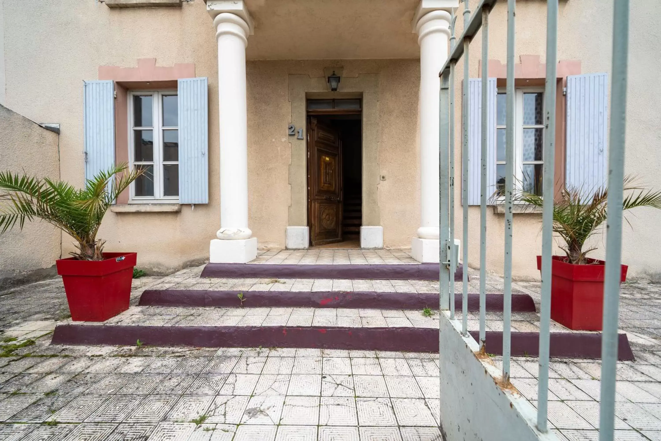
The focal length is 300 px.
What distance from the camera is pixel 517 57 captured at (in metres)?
4.60

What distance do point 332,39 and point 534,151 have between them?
11.7 feet

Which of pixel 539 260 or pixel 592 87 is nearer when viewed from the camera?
pixel 539 260

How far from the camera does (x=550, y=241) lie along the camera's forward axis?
0.70 m

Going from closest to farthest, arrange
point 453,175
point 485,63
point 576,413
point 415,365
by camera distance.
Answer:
point 485,63 < point 453,175 < point 576,413 < point 415,365

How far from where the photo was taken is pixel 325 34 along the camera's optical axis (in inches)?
165

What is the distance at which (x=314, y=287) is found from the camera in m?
3.13

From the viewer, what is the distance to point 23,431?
156 centimetres

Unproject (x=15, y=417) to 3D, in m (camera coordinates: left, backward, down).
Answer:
(1.75, -1.66, 1.09)

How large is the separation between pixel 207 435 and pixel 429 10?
452 cm

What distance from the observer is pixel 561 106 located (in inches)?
174

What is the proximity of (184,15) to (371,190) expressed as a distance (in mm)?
4032

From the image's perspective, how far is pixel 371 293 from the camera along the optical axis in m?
2.95

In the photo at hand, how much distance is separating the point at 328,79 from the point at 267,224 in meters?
2.56

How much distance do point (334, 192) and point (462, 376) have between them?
4888 millimetres

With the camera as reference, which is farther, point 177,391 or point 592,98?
point 592,98

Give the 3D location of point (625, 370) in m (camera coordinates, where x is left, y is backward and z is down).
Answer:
(-2.08, -2.09, 1.06)

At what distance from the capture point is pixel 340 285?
3.20 meters

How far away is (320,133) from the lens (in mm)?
5438

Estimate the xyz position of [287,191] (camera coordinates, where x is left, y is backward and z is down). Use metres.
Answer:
(0.70, -4.89, -0.47)

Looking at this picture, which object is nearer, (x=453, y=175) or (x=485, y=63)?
(x=485, y=63)

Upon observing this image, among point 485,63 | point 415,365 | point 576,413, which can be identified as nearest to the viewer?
point 485,63

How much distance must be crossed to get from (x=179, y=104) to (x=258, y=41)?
4.96 ft
